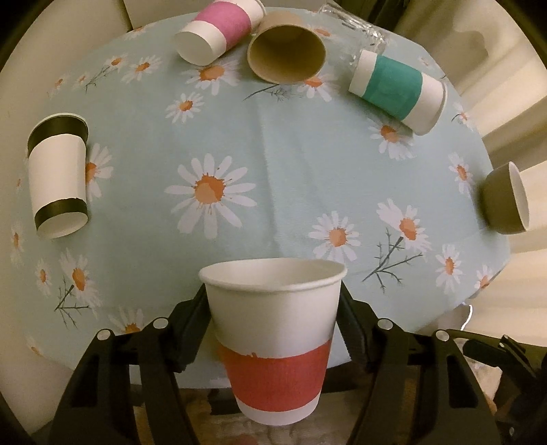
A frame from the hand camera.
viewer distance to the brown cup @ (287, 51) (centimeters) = 16.0
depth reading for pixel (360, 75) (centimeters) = 14.6
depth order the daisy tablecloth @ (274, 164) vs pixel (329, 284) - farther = daisy tablecloth @ (274, 164)
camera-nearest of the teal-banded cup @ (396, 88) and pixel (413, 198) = teal-banded cup @ (396, 88)
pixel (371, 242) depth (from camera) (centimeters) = 15.9
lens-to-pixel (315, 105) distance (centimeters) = 17.5
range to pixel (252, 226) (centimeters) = 15.1
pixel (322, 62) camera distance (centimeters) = 14.6
